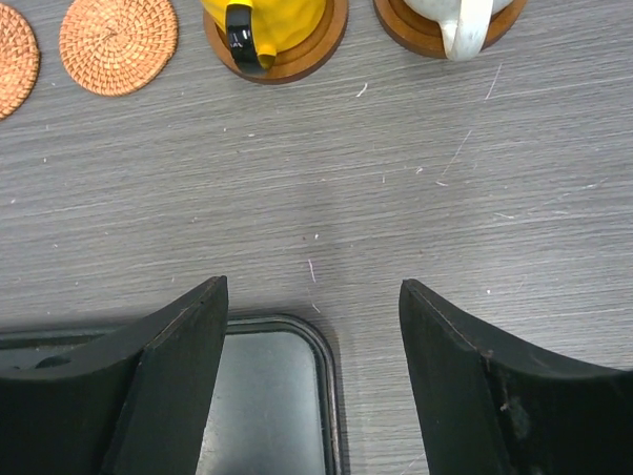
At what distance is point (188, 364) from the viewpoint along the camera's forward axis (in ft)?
0.346

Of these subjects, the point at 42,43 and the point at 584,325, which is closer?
the point at 584,325

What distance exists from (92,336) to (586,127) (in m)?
0.379

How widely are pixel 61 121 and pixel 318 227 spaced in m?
0.227

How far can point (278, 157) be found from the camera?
0.306m

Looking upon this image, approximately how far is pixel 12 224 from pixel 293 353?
250mm

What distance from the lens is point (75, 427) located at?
0.058 meters

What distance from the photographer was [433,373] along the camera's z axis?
0.349 feet

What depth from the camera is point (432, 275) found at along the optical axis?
0.285 metres

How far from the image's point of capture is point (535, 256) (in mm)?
277

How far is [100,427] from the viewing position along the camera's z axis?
0.064 meters

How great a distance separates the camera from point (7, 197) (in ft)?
1.091

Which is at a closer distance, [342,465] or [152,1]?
[342,465]

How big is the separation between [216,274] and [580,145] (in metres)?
0.271

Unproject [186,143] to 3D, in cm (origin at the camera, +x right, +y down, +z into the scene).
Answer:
(-9.9, -7.2, 31.6)

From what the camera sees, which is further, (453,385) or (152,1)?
(152,1)

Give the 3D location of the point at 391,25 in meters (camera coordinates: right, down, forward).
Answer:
(0.053, -0.150, 0.290)

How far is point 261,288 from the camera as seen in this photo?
0.985 feet

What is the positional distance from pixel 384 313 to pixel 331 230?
69mm

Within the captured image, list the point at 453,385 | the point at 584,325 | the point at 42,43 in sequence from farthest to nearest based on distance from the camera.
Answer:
1. the point at 42,43
2. the point at 584,325
3. the point at 453,385

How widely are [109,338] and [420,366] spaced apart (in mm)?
83

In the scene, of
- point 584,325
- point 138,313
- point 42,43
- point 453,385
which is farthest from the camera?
point 42,43

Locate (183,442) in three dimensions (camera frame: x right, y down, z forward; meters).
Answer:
(-0.033, 0.051, 0.101)
